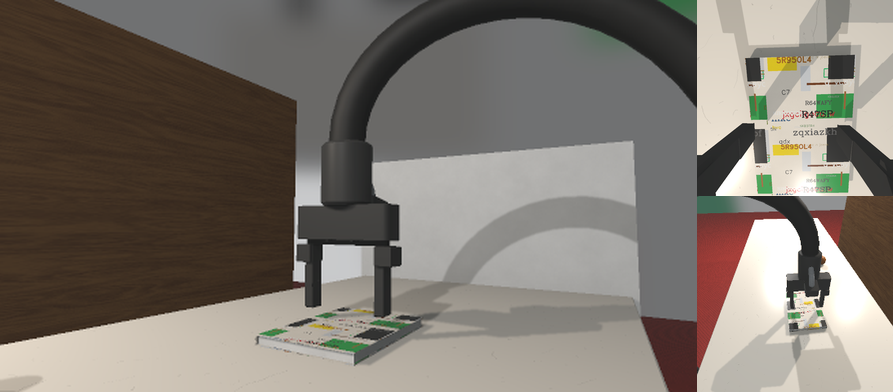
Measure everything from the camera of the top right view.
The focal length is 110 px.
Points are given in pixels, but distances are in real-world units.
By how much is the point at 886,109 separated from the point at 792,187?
0.15 meters

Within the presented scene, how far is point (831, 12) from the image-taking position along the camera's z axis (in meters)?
0.12

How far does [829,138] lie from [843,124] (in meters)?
0.02

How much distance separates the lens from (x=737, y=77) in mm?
130

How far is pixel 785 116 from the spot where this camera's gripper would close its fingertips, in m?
0.02

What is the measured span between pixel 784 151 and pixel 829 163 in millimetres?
57

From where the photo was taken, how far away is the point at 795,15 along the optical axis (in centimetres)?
11.9

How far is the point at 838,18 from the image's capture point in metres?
0.12

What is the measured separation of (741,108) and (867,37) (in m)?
0.17

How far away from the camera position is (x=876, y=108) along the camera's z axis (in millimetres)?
134

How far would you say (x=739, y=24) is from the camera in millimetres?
121

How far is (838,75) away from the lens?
4.65 inches

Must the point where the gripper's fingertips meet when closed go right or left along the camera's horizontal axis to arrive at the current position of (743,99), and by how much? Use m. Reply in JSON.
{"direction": "left", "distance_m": 0.063}

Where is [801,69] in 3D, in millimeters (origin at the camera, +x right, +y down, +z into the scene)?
(7, -30, 117)

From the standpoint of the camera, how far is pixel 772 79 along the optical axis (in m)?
0.12

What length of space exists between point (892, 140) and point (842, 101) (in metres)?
0.09

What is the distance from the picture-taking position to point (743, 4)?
0.388 ft

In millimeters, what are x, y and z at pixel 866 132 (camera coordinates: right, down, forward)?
(90, 44, 139)

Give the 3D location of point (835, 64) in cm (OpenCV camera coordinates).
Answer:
(4.3, -3.5, 11.6)

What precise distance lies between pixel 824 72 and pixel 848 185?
14.3cm

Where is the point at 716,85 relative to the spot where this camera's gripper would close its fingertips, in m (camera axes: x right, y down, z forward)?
(-0.095, -0.050, 0.018)
